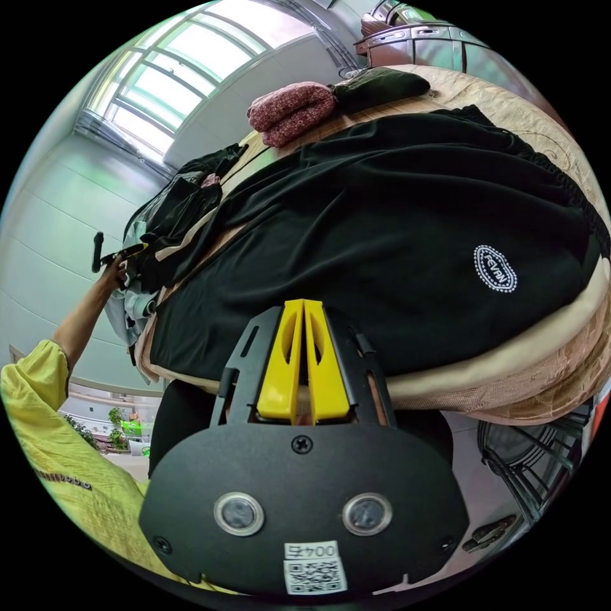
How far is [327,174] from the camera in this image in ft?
0.723

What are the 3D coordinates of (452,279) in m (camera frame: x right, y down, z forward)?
(0.134, -0.028, 0.127)

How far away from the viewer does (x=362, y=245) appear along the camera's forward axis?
18.7cm

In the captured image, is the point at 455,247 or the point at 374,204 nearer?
the point at 455,247

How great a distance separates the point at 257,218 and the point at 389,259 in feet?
0.879

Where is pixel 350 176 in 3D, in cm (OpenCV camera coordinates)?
(6.2, -18.3, 20.0)

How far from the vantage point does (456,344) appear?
11.2cm

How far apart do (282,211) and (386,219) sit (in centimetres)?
18.8

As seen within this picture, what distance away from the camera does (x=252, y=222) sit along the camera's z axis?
1.063 ft

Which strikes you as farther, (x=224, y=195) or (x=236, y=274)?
(x=224, y=195)

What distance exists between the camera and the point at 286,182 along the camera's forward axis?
31.0 centimetres

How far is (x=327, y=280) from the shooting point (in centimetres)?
20.1

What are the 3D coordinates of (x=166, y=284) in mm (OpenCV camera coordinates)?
(-631, -118, 660)

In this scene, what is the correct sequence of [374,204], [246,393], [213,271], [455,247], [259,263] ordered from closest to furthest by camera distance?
[246,393] → [455,247] → [374,204] → [259,263] → [213,271]

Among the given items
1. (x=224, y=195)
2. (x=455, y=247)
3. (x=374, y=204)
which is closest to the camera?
(x=455, y=247)

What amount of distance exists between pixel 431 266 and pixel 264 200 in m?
0.358

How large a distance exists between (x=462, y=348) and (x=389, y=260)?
108mm

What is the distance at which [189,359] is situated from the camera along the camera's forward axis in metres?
0.331

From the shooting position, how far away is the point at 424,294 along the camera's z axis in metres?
0.140

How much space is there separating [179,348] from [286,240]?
380 millimetres

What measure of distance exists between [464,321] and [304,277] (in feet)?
0.578

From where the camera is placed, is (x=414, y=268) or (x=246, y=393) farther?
(x=414, y=268)

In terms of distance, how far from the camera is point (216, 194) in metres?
0.593
